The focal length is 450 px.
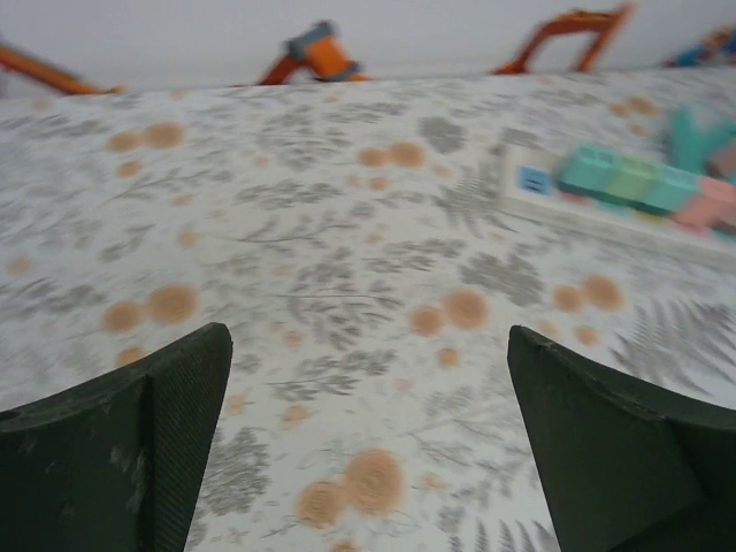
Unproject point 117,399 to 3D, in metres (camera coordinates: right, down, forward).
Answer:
(-0.047, 0.023, 0.085)

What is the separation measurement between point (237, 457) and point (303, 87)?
0.421 m

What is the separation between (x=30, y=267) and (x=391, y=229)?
0.328 metres

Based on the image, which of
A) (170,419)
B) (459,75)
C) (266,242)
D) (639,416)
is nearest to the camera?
(639,416)

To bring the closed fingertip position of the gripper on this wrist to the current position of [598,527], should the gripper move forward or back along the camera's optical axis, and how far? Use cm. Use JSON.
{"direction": "back", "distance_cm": 6.0}

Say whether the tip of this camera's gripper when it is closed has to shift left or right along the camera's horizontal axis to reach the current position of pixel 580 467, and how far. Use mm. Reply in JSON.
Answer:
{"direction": "right", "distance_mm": 46}

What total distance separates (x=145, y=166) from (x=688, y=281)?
0.577 metres

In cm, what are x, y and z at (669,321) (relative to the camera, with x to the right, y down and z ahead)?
(30.4, 4.4, 44.2)

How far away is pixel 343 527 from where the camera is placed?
0.320 metres

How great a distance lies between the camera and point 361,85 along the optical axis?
0.559m

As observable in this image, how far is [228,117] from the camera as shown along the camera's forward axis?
504mm

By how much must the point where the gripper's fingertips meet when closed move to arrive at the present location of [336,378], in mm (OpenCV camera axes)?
(-24, 66, 224)

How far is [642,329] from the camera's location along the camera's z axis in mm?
433

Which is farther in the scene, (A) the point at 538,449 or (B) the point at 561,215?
(B) the point at 561,215

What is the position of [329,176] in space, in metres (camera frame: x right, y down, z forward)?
(-0.036, -0.107, 0.480)

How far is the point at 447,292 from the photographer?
0.427 meters

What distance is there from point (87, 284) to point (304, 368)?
202mm

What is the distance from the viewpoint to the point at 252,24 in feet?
1.634

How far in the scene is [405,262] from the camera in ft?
1.437

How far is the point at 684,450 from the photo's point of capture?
0.064m

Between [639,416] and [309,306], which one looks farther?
[309,306]

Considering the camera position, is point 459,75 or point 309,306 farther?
point 459,75

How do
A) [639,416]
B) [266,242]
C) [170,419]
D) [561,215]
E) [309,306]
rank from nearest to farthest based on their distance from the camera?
[639,416] → [170,419] → [309,306] → [266,242] → [561,215]

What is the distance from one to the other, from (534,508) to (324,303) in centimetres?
23.5

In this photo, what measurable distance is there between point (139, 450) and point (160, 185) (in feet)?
1.343

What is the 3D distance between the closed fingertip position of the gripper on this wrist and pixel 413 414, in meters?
0.239

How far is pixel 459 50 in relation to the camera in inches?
23.25
